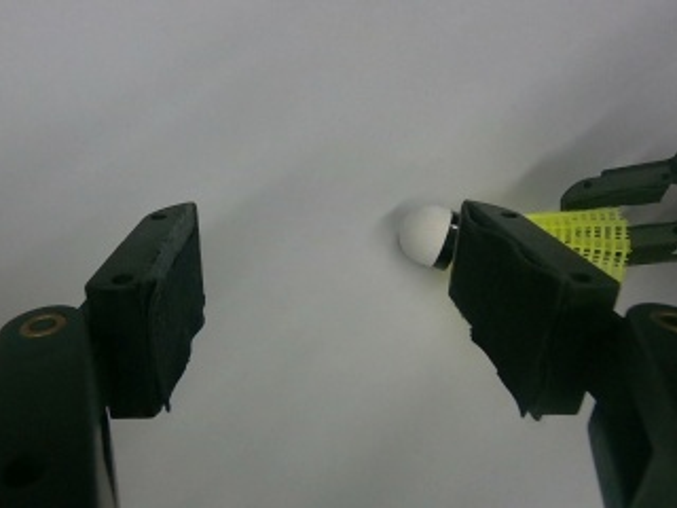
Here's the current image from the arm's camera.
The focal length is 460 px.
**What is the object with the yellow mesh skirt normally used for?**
It is normally hit back and forth with rackets in the game of badminton.

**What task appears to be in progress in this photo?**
Gripping or handing over a shuttlecock

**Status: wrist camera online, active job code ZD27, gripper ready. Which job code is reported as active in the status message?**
ZD27

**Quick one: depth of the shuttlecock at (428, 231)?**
It's 0.201 metres away.

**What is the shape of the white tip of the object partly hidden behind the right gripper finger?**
Rounded, like a dome

